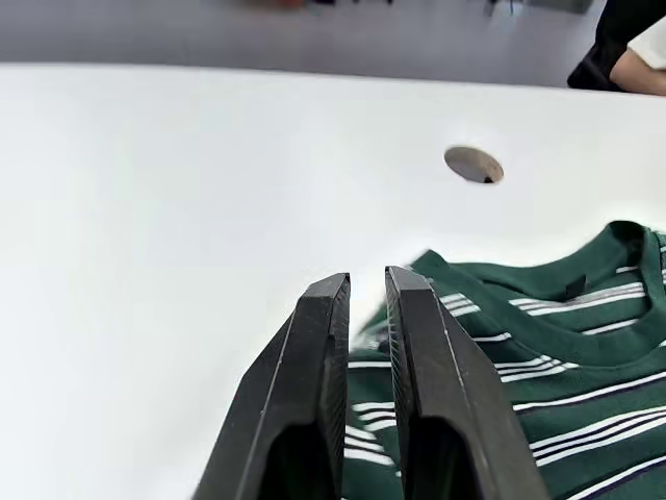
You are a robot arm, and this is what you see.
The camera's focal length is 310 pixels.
Question: Which sits further from the lens, the spot at pixel 475,150 or the spot at pixel 634,257?
Answer: spot at pixel 475,150

Question: How far from the camera would you say the spot at pixel 460,176 is, in centimetres? Roughly is fine. Leave out the unit.
Answer: 28

Question: Does the spot at pixel 297,307 sit beyond the 3 cm mark from the camera?
Answer: Yes

